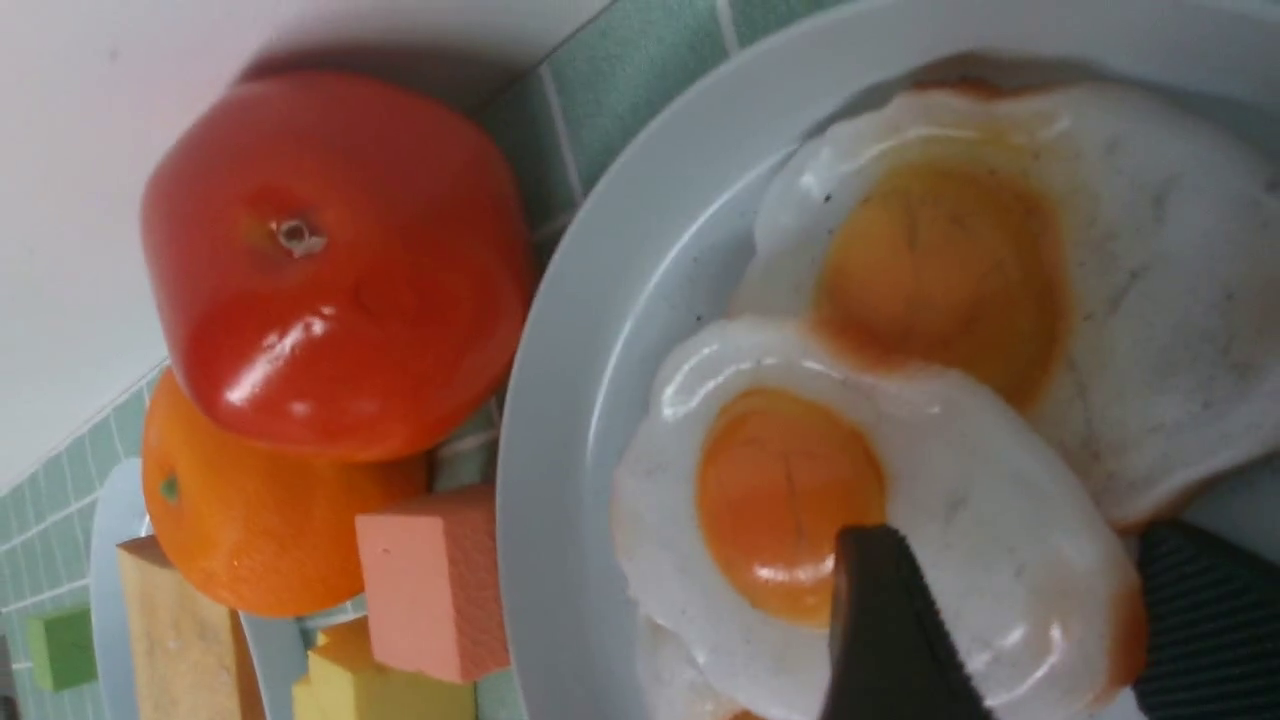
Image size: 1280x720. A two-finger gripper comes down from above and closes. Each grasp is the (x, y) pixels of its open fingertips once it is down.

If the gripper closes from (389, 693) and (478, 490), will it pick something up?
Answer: Yes

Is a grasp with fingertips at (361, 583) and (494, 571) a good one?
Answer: Yes

